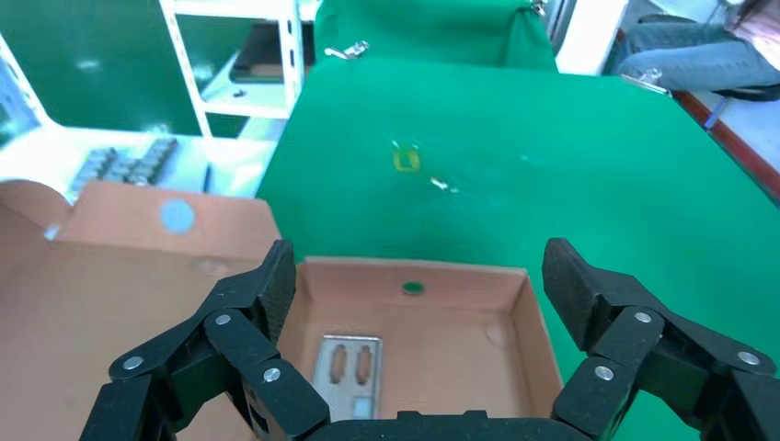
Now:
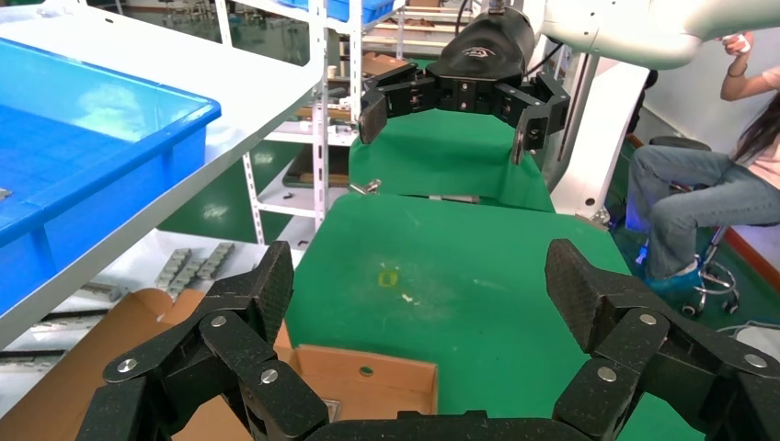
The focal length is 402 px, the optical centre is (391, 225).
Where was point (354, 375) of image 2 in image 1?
[394, 296]
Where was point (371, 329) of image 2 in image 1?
[399, 228]
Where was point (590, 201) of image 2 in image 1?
hidden
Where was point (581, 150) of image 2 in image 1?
[577, 25]
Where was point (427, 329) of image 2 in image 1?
[478, 223]
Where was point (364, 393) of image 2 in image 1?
[413, 321]
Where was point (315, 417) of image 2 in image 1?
on the gripper
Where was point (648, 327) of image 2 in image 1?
on the gripper
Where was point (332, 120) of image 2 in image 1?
out of view
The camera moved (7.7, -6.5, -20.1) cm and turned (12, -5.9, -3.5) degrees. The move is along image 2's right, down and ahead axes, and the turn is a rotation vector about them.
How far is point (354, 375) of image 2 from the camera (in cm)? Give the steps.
In image 1: (394, 296)
Lens distortion: small
Corrected for the turn = (394, 296) rotated by (-12, 5.9, 3.5) degrees = (430, 390)
Parallax in x = 430 - 354 = 76 px
Pixels from centre = 430 - 391 = 39 px
Depth = (focal length · move right - pixels from centre · move ahead) / parallax = (402 · 7.7 - 39 · (-20.1)) / 76 = (3095.4 - (-783.9)) / 76 = 3879.3 / 76 = 51.0 cm
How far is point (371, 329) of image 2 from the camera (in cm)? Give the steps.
In image 1: (399, 228)
Lens distortion: small
Corrected for the turn = (399, 228) rotated by (-12, 5.9, 3.5) degrees = (439, 316)
Parallax in x = 439 - 371 = 68 px
Pixels from centre = 439 - 391 = 48 px
Depth = (focal length · move right - pixels from centre · move ahead) / parallax = (402 · 7.7 - 48 · (-20.1)) / 68 = (3095.4 - (-964.8)) / 68 = 4060.2 / 68 = 59.7 cm
